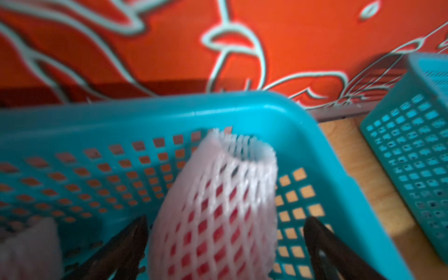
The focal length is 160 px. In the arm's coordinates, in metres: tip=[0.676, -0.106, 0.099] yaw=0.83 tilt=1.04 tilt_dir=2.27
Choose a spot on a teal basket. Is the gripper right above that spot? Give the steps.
Teal basket: at (92, 161)
Spot straight below the gripper: (226, 224)
Error right in the image ≈ -0.076 m
Error up in the image ≈ 0.025 m
Image right, in the arm's axes = (cos(yaw), sin(yaw)) = (cos(0.83), sin(0.83)) = (0.675, 0.738)
Image up, in the arm's axes = (-sin(yaw), cos(yaw)) = (-0.738, 0.675)
Move = error right × image right + error up × image up = -0.076 × (0.675, 0.738) + 0.025 × (-0.738, 0.675) = (-0.070, -0.039) m
Goal = tip + move = (0.676, -0.106) + (-0.070, -0.039) = (0.606, -0.145) m
Length of the move = √((-0.070)² + (-0.039)²) = 0.080 m
Lined up (within 0.02 m)? 0.080 ≥ 0.02, so no
